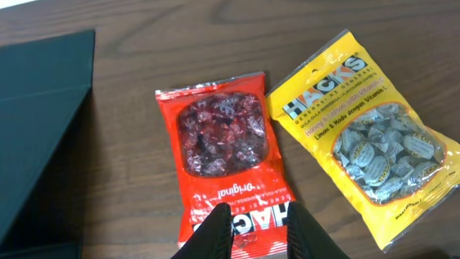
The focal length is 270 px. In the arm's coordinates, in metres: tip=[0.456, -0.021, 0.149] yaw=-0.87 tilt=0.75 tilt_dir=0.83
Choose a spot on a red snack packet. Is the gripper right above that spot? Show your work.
Red snack packet: pixel (227, 158)
Spot straight below the gripper: (275, 216)
Gap right in the image ≈ -0.040 m
Gap up in the image ≈ 0.050 m
Image right, in the arm's axes = (cos(yaw), sin(yaw)) = (cos(-0.87), sin(-0.87)) = (0.645, -0.764)
Image up, in the arm's axes = (-sin(yaw), cos(yaw)) = (0.764, 0.645)
Move = gap right * image right + gap up * image up = -0.040 * (0.645, -0.764) + 0.050 * (0.764, 0.645) = (0.012, 0.063) m
New position = tip + move = (0.456, -0.021) + (0.012, 0.063) = (0.468, 0.042) m
Length of the move = sqrt(0.012^2 + 0.063^2) = 0.064 m
Lined up (within 0.02 m)? 0.064 >= 0.02, so no
